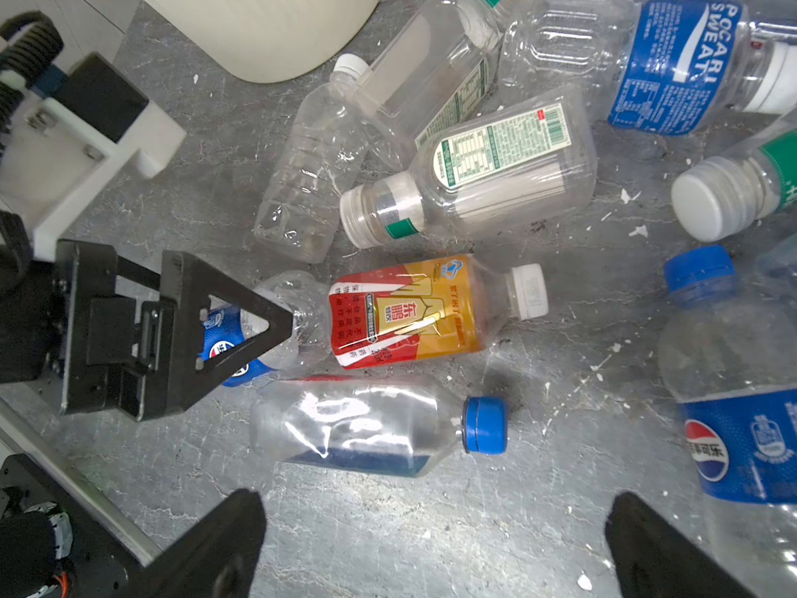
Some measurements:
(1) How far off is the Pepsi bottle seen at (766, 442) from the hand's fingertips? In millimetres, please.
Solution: 154 millimetres
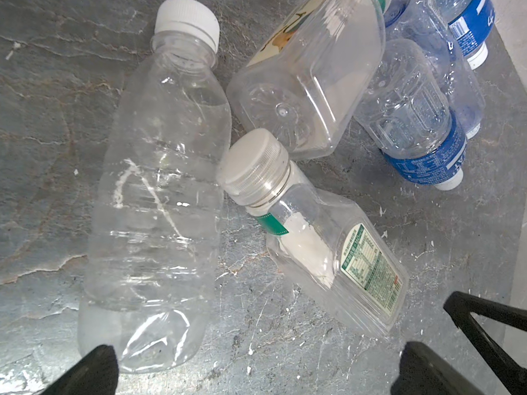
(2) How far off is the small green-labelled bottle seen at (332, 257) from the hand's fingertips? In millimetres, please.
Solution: 93 millimetres
